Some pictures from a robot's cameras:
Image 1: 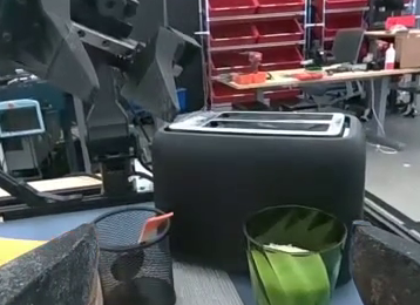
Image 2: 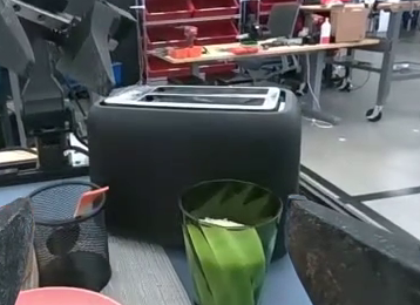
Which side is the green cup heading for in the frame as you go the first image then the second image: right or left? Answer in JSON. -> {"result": "left"}
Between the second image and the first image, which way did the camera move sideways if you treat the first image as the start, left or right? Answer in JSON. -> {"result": "right"}
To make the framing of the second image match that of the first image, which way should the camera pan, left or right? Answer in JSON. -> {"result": "left"}
